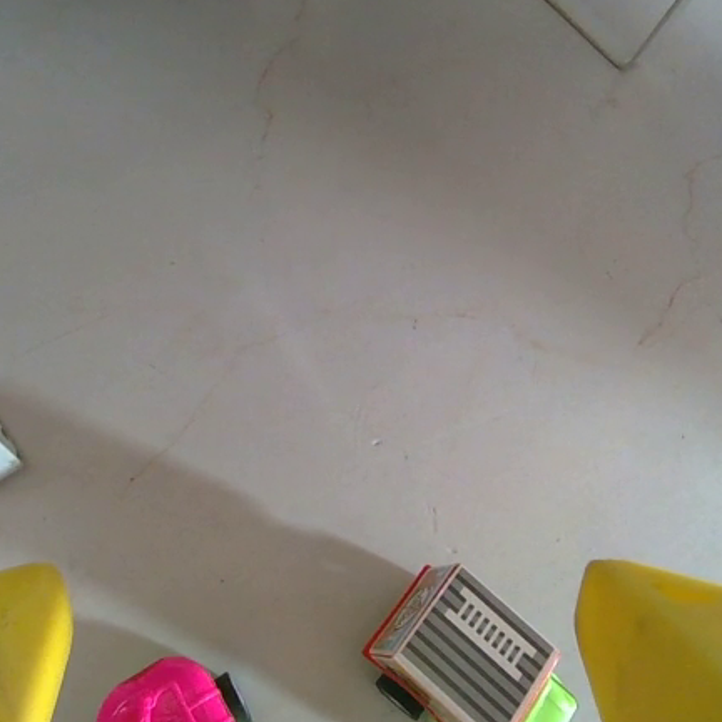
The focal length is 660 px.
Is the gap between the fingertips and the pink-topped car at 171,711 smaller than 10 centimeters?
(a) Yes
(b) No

a

